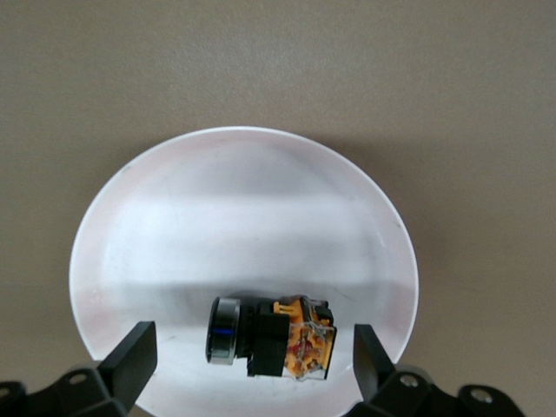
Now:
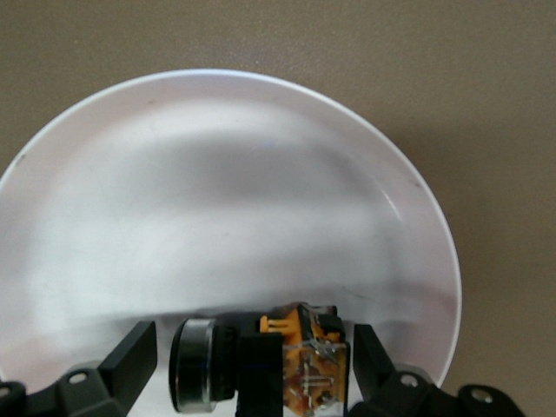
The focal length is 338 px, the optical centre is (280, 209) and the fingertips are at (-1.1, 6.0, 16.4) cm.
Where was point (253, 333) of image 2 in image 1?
[269, 312]
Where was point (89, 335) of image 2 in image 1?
[139, 298]
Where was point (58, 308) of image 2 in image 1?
[119, 276]
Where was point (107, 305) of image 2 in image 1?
[157, 277]
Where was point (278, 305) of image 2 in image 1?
[285, 295]
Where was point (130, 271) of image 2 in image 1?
[179, 254]
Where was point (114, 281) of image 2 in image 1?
[165, 259]
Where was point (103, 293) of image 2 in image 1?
[156, 268]
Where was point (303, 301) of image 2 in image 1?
[304, 294]
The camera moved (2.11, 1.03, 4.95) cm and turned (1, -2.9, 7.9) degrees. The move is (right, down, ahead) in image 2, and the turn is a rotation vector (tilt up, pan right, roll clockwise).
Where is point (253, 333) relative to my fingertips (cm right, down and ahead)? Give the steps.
Same point in image 1: (269, 312)
Lens distortion: small
With the camera's turn undone = (269, 312) rotated by (-1, 2.9, -7.9) degrees = (301, 318)
Shift in x = 301 − 253 = 48 px
Pixels from centre = 301 − 280 = 21 px
Depth = (focal length × move right − pixels from centre × move ahead) / shift = (338 × 2.11 − 21 × 4.95) / 48 = (713.18 − 103.95) / 48 = 609.23 / 48 = 12.7 cm
Right of the camera = (x − centre x) × depth / focal length = (253 − 280) × 12.7 / 338 = -1.0 cm
Down from the camera = (y − centre y) × depth / focal length = (333 − 209) × 12.7 / 338 = 4.7 cm
From the fingertips = (right, down, depth) − fingertips = (-1.0, 4.7, 12.7) − (-1.1, 6.0, 16.4) = (0.1, -1.3, -3.7) cm
Between the fingers? maybe
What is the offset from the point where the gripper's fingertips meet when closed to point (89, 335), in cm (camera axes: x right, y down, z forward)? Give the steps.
Same point in image 1: (139, 298)
Lens distortion: small
With the camera's turn undone = (139, 298) rotated by (-1, 2.9, -7.9) degrees = (172, 320)
Shift in x = 172 − 89 = 83 px
Pixels from centre = 172 − 280 = -108 px
Depth = (focal length × move right − pixels from centre × move ahead) / shift = (338 × 2.11 − (-108) × 4.95) / 83 = (713.18 − (-534.6)) / 83 = 1247.78 / 83 = 15.0 cm
Right of the camera = (x − centre x) × depth / focal length = (89 − 280) × 15.0 / 338 = -8.5 cm
Down from the camera = (y − centre y) × depth / focal length = (335 − 209) × 15.0 / 338 = 5.6 cm
From the fingertips = (right, down, depth) − fingertips = (-8.5, 5.6, 15.0) − (-1.1, 6.0, 16.4) = (-7.4, -0.4, -1.4) cm
Between the fingers? no
